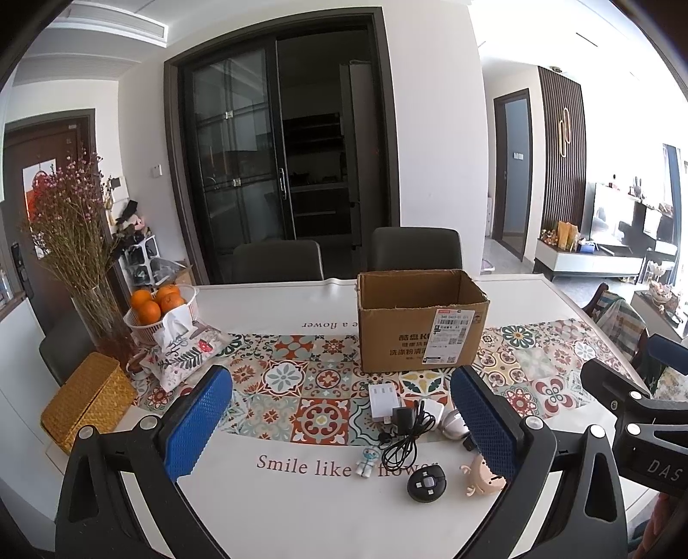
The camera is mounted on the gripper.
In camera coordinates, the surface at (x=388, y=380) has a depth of 0.49 m.
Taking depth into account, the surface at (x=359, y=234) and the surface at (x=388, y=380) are 1.59 m apart.
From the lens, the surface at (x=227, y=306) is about 0.80 m away.
